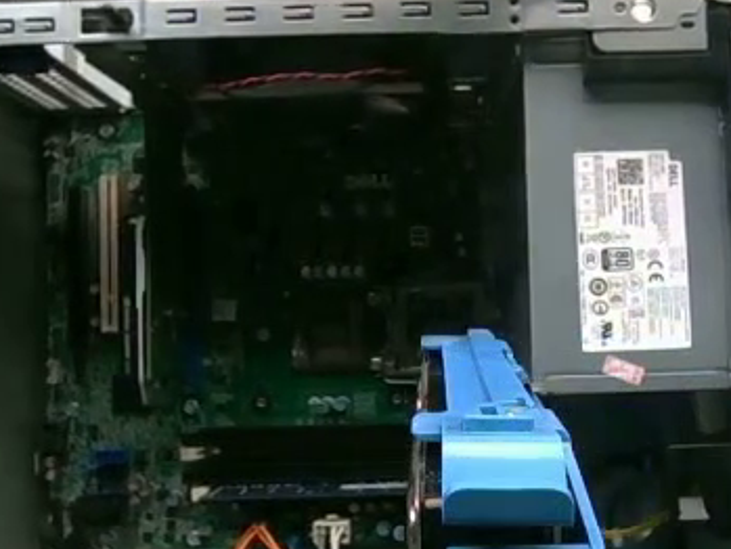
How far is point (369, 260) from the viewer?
46.1 cm

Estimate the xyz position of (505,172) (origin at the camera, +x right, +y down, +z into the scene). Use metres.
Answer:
(0.067, -0.048, 0.393)

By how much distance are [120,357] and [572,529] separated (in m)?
0.394

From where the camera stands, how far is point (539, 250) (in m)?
0.319

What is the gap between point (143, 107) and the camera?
407 millimetres

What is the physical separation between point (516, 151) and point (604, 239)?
56mm

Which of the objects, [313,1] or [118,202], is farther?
[118,202]

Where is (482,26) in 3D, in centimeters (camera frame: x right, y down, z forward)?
(4.5, -9.4, 31.2)

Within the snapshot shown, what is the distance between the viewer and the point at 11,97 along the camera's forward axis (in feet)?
1.431

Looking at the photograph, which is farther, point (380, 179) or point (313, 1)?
point (380, 179)

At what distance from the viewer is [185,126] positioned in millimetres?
465

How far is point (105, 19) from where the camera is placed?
0.320 meters

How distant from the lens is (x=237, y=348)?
0.467m

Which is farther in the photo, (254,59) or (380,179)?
(380,179)

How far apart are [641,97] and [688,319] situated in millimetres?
89

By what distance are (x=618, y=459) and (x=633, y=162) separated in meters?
0.207

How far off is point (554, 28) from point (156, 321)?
0.747 feet

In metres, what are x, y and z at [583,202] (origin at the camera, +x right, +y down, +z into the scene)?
(0.085, -0.028, 0.318)

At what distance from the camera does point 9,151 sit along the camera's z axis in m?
0.450

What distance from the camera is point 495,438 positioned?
0.118 metres

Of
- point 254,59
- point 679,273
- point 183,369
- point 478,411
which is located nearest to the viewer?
point 478,411

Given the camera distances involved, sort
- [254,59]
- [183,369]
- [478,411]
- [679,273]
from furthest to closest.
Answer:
1. [183,369]
2. [254,59]
3. [679,273]
4. [478,411]

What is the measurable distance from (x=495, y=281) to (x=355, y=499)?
0.139 metres
